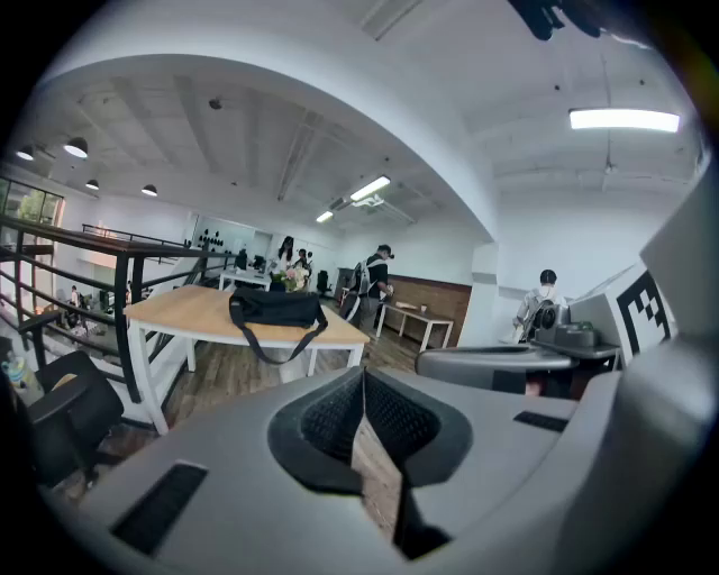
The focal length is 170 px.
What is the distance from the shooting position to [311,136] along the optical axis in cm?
240.0

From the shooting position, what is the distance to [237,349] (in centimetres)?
159.4

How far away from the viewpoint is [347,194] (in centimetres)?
358.1

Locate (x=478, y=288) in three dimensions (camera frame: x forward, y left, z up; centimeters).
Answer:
(240.9, -190.6, -4.1)

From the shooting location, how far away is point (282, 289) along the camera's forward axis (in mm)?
2638

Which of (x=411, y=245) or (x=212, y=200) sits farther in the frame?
(x=212, y=200)

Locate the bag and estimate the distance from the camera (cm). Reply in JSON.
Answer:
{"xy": [275, 309], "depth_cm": 80.2}

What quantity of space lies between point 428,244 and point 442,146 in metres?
2.411

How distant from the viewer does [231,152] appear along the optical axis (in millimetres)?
3065

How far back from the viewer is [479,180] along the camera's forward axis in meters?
1.717

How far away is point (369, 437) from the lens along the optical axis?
94.6cm

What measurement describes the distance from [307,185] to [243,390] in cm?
507.5

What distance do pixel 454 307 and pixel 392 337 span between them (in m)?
1.462

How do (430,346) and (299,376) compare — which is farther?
(430,346)

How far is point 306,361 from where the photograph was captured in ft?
6.028

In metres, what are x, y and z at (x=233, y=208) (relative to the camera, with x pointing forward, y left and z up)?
(4.924, 4.533, 2.772)

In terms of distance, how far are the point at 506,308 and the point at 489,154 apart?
2.279 metres
